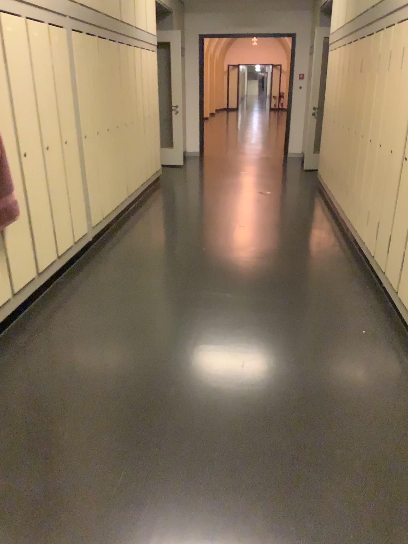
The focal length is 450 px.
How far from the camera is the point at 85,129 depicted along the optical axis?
382cm

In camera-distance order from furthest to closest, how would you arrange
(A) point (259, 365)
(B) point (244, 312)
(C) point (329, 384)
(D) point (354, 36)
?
(D) point (354, 36) → (B) point (244, 312) → (A) point (259, 365) → (C) point (329, 384)

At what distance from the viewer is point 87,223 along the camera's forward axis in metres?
3.97

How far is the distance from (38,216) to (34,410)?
1.38 meters

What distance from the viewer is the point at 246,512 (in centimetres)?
159

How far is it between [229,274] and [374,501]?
2102 millimetres

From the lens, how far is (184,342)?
263 cm

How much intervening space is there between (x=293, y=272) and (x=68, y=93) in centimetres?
220

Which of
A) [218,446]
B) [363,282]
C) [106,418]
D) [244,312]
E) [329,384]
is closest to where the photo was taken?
[218,446]

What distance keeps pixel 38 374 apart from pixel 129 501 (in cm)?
96

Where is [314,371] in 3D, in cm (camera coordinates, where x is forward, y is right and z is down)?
(234, 57, 55)

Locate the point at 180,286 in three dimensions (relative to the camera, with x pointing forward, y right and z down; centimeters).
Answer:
(332, -16, 15)

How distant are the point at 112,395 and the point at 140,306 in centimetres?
94

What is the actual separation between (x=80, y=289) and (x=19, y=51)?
1.58 meters

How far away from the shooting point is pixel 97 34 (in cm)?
395

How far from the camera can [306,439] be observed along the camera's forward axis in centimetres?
191

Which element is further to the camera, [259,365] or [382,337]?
[382,337]

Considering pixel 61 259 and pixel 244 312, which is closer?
pixel 244 312

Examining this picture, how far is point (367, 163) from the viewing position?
3568mm

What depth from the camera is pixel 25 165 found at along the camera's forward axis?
2777 mm

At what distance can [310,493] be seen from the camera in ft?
5.45

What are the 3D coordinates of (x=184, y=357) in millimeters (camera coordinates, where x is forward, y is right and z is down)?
(2490, -100, 499)

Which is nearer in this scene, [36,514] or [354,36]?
[36,514]
